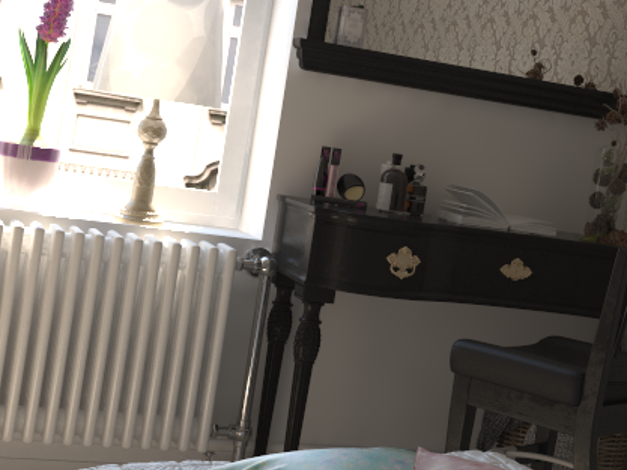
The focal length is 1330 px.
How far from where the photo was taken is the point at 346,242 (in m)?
3.23

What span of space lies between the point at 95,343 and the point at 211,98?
0.68 m

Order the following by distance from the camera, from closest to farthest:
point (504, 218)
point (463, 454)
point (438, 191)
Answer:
point (463, 454)
point (504, 218)
point (438, 191)

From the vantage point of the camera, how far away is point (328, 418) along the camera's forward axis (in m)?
3.69

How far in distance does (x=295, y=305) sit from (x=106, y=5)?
38.1 inches

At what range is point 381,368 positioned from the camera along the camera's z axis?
3.72 m

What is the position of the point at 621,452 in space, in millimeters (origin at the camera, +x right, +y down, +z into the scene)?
(831, 587, 3573)

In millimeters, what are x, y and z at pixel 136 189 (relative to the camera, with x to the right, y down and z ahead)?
(-463, -121, 3536)

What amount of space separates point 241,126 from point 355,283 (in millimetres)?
752

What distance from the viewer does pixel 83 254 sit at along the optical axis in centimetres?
333

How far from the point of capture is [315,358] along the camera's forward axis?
332 cm

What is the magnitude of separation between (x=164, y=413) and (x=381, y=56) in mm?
1085

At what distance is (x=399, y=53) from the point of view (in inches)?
143

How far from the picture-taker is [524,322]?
3.83 m

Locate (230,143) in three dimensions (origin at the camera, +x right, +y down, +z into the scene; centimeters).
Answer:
(-23, -26, 377)

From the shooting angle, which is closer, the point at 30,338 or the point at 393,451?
the point at 393,451

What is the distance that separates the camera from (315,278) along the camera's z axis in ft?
10.7

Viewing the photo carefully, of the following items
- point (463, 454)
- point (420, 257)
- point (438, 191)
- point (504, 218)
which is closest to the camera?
point (463, 454)

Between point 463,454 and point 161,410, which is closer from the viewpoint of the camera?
point 463,454

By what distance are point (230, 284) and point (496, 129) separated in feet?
2.98

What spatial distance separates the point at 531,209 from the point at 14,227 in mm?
1452

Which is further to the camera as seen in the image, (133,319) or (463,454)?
(133,319)

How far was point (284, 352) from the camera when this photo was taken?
3.63 metres
